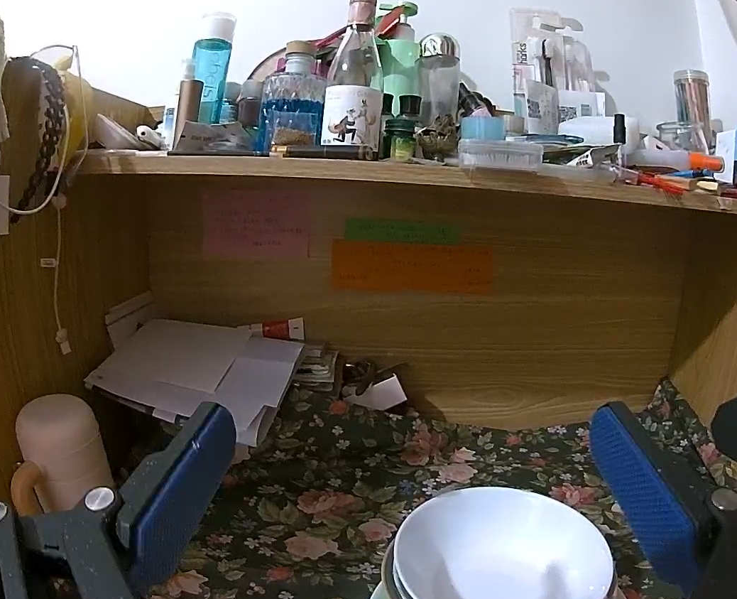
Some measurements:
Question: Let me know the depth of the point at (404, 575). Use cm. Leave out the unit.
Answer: 22.7

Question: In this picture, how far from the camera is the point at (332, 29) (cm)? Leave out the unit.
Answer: 50.4

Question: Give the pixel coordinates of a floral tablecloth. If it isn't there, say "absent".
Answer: (300, 535)

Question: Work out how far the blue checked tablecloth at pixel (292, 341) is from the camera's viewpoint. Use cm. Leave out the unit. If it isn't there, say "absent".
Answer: absent

